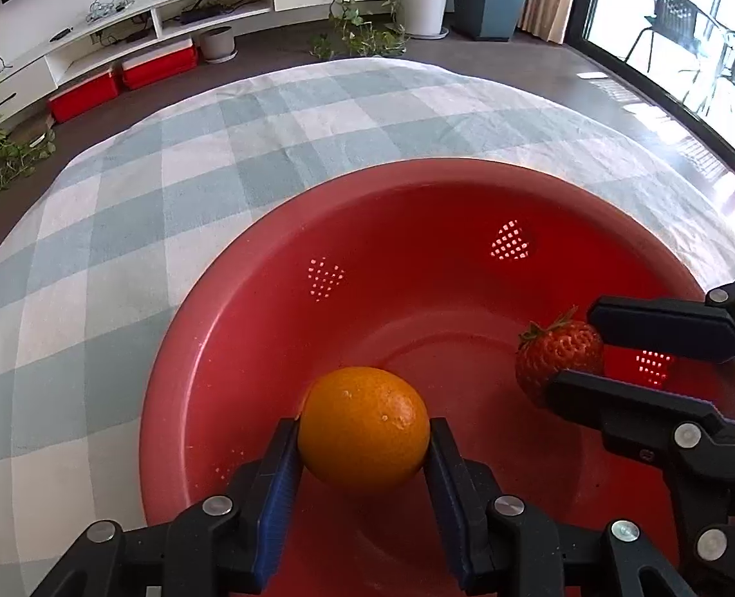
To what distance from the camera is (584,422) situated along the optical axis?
101 mm

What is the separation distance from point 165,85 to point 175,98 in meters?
0.197

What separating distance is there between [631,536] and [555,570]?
22 millimetres

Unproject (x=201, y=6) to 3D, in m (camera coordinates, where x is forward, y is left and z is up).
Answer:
(1.354, 0.749, 1.373)

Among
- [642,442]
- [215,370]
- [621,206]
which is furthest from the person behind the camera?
[621,206]

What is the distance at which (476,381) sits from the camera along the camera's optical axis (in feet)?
0.521

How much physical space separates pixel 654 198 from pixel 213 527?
341 millimetres

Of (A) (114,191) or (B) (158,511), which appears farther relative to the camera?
(A) (114,191)

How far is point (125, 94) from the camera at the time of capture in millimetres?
1408

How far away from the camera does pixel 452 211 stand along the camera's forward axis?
6.20 inches

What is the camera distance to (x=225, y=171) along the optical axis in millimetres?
246

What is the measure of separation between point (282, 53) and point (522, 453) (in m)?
1.875

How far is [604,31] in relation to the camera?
1.750 m

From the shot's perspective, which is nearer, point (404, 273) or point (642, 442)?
point (642, 442)

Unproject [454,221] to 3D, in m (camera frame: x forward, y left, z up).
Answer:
(0.159, -0.036, 0.032)

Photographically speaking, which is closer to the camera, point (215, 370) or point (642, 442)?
point (642, 442)

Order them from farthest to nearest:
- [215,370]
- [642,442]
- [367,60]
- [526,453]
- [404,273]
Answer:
1. [367,60]
2. [404,273]
3. [526,453]
4. [215,370]
5. [642,442]

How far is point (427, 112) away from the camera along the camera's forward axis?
11.49 inches

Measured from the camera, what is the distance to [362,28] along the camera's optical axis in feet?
4.755

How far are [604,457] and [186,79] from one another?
1881 mm

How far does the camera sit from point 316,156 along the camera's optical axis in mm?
253

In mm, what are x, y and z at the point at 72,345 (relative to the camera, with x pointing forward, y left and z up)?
(166, 155, -21)

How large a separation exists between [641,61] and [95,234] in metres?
2.730
